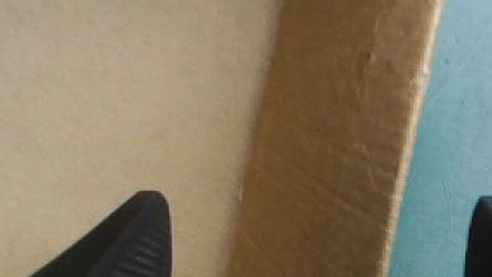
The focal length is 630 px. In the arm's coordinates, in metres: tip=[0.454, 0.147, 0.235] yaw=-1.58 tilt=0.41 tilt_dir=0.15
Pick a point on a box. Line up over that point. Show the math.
Box: pixel (174, 4)
Where the gripper would land: (335, 166)
Error right in the picture ≈ -0.066 m
Error up in the picture ≈ 0.064 m
Picture right, in the arm's axes = (cos(yaw), sin(yaw)) = (cos(-1.58), sin(-1.58)) = (-0.009, -1.000)
Picture up, in the arm's axes = (-sin(yaw), cos(yaw)) = (1.000, -0.009)
Move = error right · picture right + error up · picture up = -0.066 · (-0.009, -1.000) + 0.064 · (1.000, -0.009) = (0.065, 0.065) m
Goal = tip + move = (0.454, 0.147) + (0.065, 0.065) = (0.519, 0.212) m
Distance to move = √(0.065² + 0.065²) = 0.092 m
Lined up before moving (within 0.02 m)? 0.092 ≥ 0.02, so no
